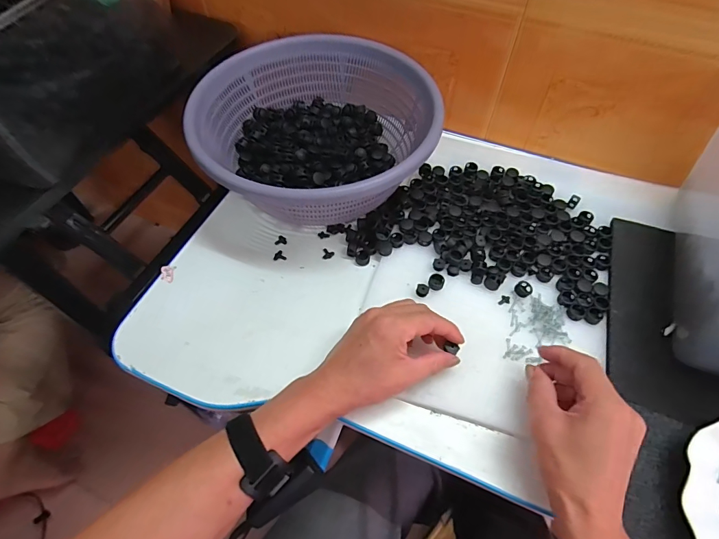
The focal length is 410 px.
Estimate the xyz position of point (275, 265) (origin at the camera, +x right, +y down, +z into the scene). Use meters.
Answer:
(-0.100, -0.004, 0.488)

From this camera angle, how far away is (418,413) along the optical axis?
0.400 meters

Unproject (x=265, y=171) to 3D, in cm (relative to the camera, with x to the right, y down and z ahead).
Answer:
(-12.1, -12.7, 53.1)

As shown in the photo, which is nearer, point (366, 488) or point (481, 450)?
point (481, 450)

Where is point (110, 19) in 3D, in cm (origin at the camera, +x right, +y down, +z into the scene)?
(-28.1, -28.2, 46.2)

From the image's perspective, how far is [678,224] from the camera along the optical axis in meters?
0.477

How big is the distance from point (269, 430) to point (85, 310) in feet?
1.287

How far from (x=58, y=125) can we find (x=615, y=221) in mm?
623

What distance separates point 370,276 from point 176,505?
0.926 ft

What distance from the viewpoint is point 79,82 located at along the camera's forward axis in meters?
0.426

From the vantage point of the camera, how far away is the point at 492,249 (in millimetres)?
476

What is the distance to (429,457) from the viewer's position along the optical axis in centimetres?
37.3

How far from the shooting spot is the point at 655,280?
0.456 metres

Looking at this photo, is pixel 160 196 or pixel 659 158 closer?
pixel 659 158

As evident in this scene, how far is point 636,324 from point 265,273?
0.404m

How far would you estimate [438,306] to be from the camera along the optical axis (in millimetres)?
442

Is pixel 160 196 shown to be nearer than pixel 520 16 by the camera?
No

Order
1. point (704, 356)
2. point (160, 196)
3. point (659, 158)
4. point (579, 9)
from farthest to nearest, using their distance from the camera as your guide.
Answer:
point (160, 196)
point (659, 158)
point (579, 9)
point (704, 356)

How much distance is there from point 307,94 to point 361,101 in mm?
79

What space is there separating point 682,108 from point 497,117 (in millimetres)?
208

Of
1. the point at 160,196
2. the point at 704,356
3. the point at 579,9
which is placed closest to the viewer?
the point at 704,356

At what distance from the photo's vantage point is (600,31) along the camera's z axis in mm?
457

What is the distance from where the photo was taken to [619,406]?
1.002 feet
